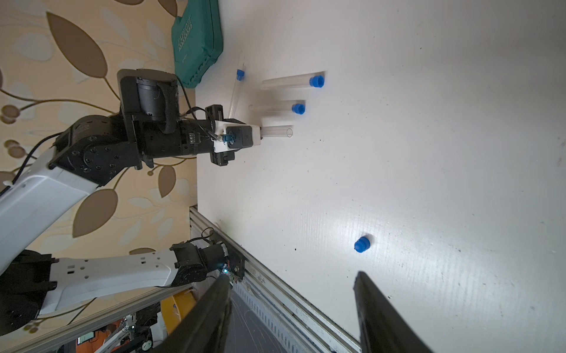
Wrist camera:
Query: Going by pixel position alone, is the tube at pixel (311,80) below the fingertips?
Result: Nope.
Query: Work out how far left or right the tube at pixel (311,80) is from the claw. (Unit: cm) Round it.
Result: 3 cm to the right or so.
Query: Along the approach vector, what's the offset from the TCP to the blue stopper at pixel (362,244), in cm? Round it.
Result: 14 cm forward.
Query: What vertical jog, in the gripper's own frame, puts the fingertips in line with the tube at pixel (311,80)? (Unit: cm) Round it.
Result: The TCP, moving up or down in gripper coordinates to center on the tube at pixel (311,80), needs to go 7 cm up.
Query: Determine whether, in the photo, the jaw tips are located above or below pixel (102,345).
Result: In the photo, the jaw tips are above pixel (102,345).
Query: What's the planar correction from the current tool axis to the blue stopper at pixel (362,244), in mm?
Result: Shift 98 mm to the right and 110 mm down.
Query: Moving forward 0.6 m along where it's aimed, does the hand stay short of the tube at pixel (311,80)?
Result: nope
